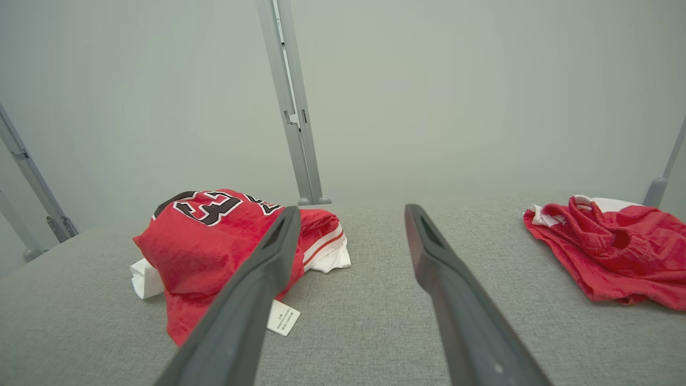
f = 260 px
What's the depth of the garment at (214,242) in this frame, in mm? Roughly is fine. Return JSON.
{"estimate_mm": 253}

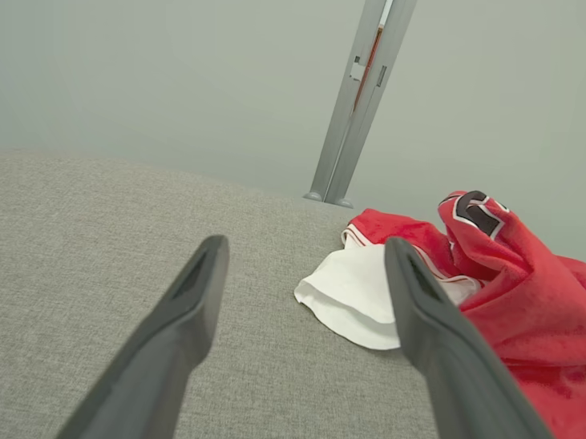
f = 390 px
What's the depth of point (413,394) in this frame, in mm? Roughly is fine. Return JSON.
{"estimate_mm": 240}

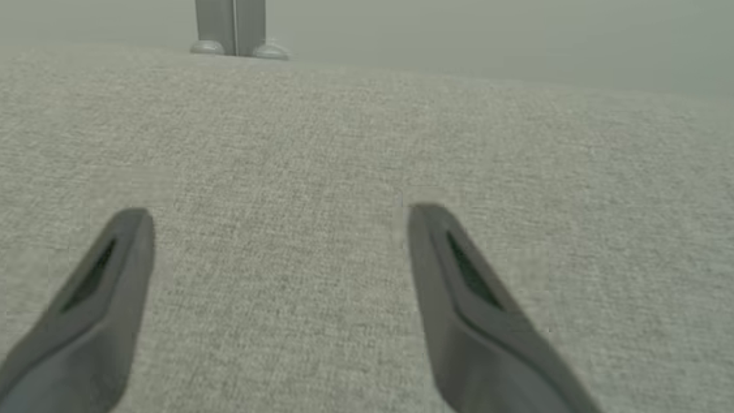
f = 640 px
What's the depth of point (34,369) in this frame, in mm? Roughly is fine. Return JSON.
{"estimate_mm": 70}

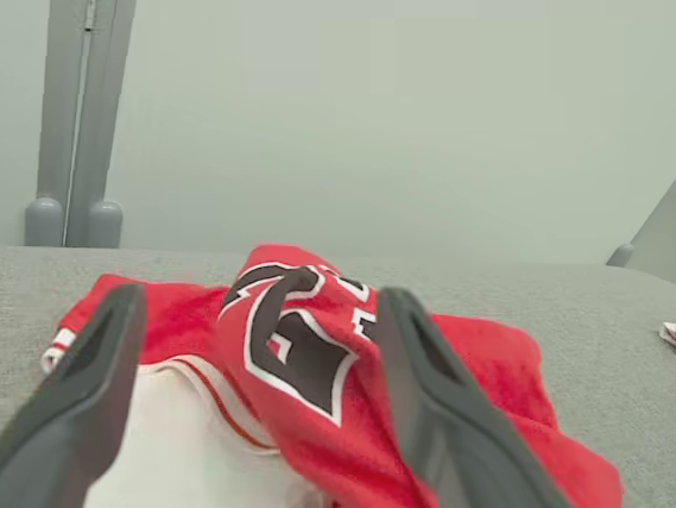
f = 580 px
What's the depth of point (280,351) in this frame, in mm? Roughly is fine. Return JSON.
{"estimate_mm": 158}

